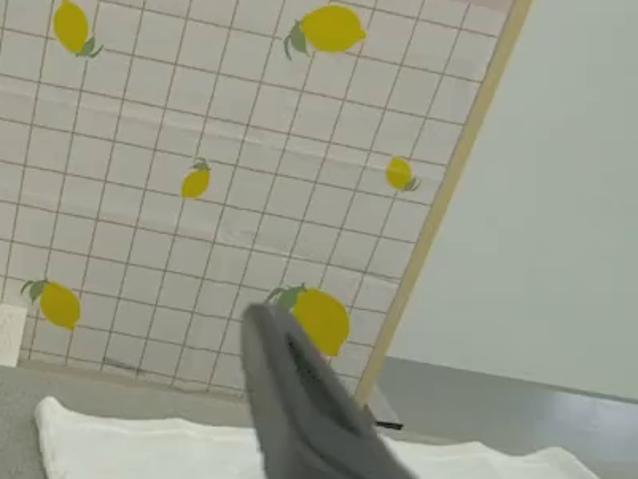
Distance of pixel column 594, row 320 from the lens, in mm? The distance between the lens and pixel column 594, row 320 is 1390 mm.
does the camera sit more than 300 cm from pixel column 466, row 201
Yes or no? No.
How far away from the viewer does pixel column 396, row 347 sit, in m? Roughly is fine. In camera coordinates, pixel column 396, row 347 has a depth of 1.33 m.
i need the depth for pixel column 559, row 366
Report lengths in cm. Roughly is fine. Measured from the camera, pixel column 559, row 366 is 141 cm away.
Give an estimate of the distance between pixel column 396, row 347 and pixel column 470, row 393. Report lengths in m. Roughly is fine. The Euclidean distance from pixel column 396, row 347 to pixel column 470, row 393 measures 0.17 m.
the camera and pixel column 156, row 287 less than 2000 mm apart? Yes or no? Yes.
